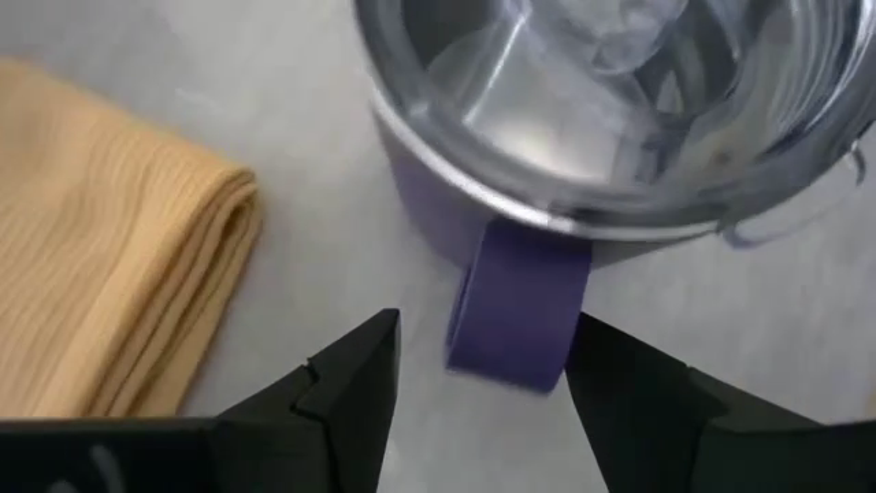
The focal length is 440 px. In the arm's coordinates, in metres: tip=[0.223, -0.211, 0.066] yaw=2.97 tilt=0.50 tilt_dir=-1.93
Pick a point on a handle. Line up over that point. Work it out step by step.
Handle: at (522, 289)
Going straight down, the gripper lands at: (482, 328)
Offset right in the image ~ 0.004 m
Offset up in the image ~ 0.008 m
Image right, in the arm's axes = (cos(yaw), sin(yaw)) = (cos(2.97), sin(2.97)) = (-0.985, 0.171)
Image up, in the arm's axes = (-sin(yaw), cos(yaw)) = (-0.171, -0.985)
Move = offset right * image right + offset up * image up = 0.004 * (-0.985, 0.171) + 0.008 * (-0.171, -0.985) = (-0.005, -0.007) m
Goal = tip + move = (0.223, -0.211) + (-0.005, -0.007) = (0.218, -0.218) m
Length of the move = sqrt((-0.005)**2 + (-0.007)**2) = 0.009 m
Lined up before moving (within 0.02 m)? 0.009 < 0.02, so yes
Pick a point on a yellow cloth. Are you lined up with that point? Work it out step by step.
Yellow cloth: at (132, 211)
Going straight down, the gripper lands at: (482, 328)
Offset right in the image ~ -0.111 m
Offset up in the image ~ 0.038 m
Image right, in the arm's axes = (cos(yaw), sin(yaw)) = (cos(2.97), sin(2.97)) = (-0.985, 0.171)
Image up, in the arm's axes = (-sin(yaw), cos(yaw)) = (-0.171, -0.985)
Move = offset right * image right + offset up * image up = -0.111 * (-0.985, 0.171) + 0.038 * (-0.171, -0.985) = (0.103, -0.056) m
Goal = tip + move = (0.223, -0.211) + (0.103, -0.056) = (0.326, -0.267) m
Length of the move = sqrt(0.103**2 + (-0.056)**2) = 0.117 m
Lined up (within 0.02 m)? 0.117 >= 0.02, so no
